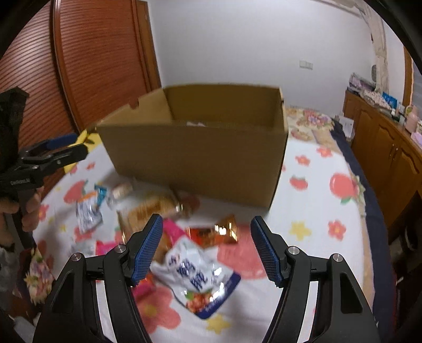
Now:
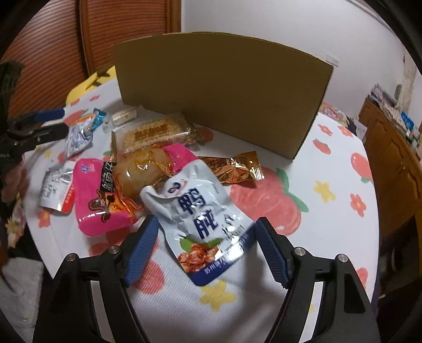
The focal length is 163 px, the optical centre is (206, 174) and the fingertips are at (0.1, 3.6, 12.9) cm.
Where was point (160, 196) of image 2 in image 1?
[164, 268]
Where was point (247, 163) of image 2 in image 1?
[227, 227]
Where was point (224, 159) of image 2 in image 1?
[208, 229]
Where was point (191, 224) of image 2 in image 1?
[188, 283]
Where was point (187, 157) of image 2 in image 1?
[179, 234]
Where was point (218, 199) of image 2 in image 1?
[206, 263]
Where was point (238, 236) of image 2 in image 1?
[224, 283]
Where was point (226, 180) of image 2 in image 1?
[213, 243]
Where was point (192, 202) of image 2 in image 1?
[186, 269]
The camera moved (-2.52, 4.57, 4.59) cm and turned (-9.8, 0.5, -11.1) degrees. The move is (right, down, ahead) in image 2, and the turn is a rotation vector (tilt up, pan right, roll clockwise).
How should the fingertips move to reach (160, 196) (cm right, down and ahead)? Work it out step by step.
In image 1: (164, 268)
Lens distortion: too large to triangulate
Estimated depth ≈ 11.5 cm
Right of the camera ≈ -3.4 cm
Down from the camera ≈ 1.6 cm
From the fingertips = (right, down, depth) - fingertips = (-3.4, 1.6, 11.5) - (0.1, 3.6, 12.9) = (-3.5, -2.0, -1.4) cm
Between the fingers? no
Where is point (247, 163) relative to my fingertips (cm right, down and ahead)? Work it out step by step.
In image 1: (227, 227)
Lens distortion: too large to triangulate
Estimated depth ≈ 15.2 cm
Right of the camera = (x - centre x) · depth / focal length = (247 - 206) · 15.2 / 163 = 3.8 cm
Down from the camera = (y - centre y) · depth / focal length = (163 - 174) · 15.2 / 163 = -1.0 cm
From the fingertips = (right, down, depth) - fingertips = (3.8, -1.0, 15.2) - (0.1, 3.6, 12.9) = (3.7, -4.6, 2.3) cm
Between the fingers? no
